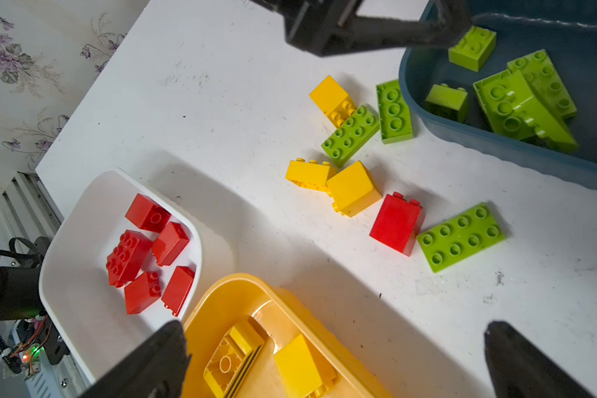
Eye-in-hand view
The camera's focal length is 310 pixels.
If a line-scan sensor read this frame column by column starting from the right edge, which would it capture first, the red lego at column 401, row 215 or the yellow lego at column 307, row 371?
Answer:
the red lego
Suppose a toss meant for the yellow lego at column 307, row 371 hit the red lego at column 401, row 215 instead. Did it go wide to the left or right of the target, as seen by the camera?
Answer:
right
